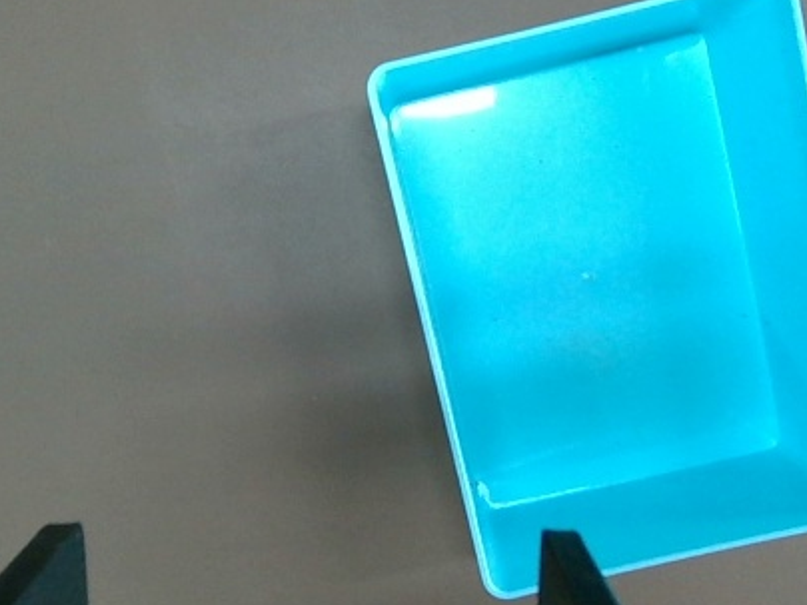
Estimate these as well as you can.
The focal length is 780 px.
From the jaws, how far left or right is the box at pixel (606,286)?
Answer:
right 18 cm
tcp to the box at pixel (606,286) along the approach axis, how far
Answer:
37 cm
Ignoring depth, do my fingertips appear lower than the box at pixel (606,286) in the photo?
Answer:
yes
